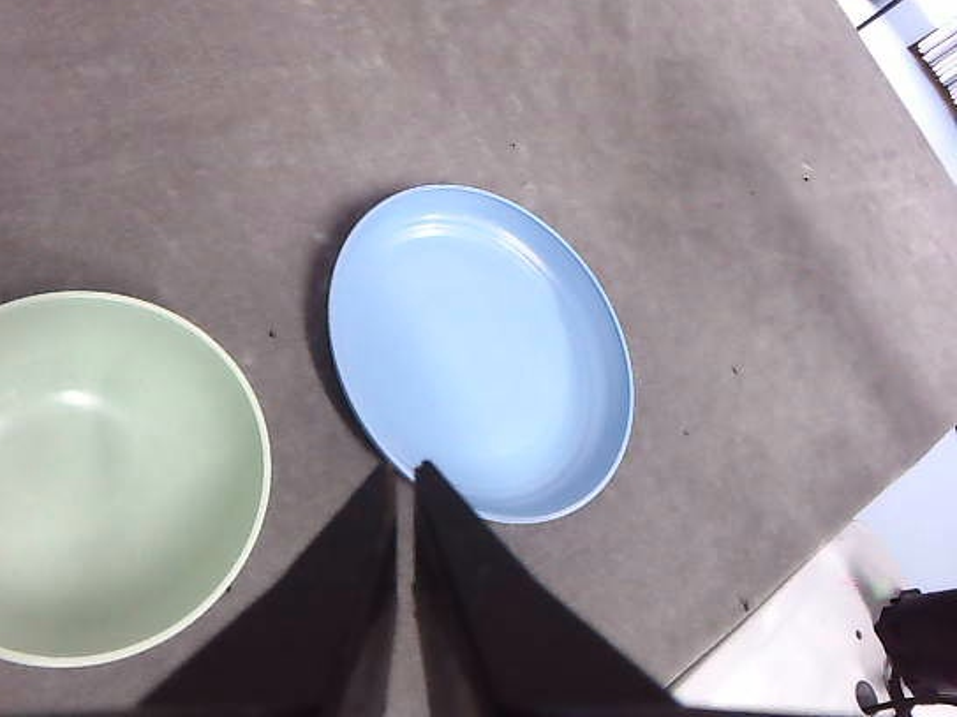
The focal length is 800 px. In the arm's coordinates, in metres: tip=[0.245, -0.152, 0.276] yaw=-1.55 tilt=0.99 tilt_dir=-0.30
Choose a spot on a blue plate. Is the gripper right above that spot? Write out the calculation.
Blue plate: at (476, 339)
Where the gripper would land: (128, 685)
Error right in the image ≈ 0.159 m
Error up in the image ≈ 0.185 m
Image right, in the arm's axes = (cos(yaw), sin(yaw)) = (cos(-1.55), sin(-1.55)) = (0.021, -1.000)
Image up, in the arm's axes = (-sin(yaw), cos(yaw)) = (1.000, 0.021)
Move = error right · image right + error up · image up = 0.159 · (0.021, -1.000) + 0.185 · (1.000, 0.021) = (0.188, -0.155) m
Target = tip + move = (0.245, -0.152) + (0.188, -0.155) = (0.433, -0.307) m
Length of the move = √(0.188² + (-0.155)²) = 0.244 m
Lined up (within 0.02 m)? 0.244 ≥ 0.02, so no
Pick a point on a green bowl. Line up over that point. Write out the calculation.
Green bowl: at (69, 471)
Where the gripper would land: (128, 685)
Error right in the image ≈ -0.040 m
Error up in the image ≈ 0.081 m
Image right, in the arm's axes = (cos(yaw), sin(yaw)) = (cos(-1.55), sin(-1.55)) = (0.021, -1.000)
Image up, in the arm's axes = (-sin(yaw), cos(yaw)) = (1.000, 0.021)
Move = error right · image right + error up · image up = -0.040 · (0.021, -1.000) + 0.081 · (1.000, 0.021) = (0.080, 0.042) m
Target = tip + move = (0.245, -0.152) + (0.080, 0.042) = (0.325, -0.110) m
Length of the move = √(0.080² + 0.042²) = 0.090 m
Lined up before the move (within 0.02 m)? 0.090 ≥ 0.02, so no
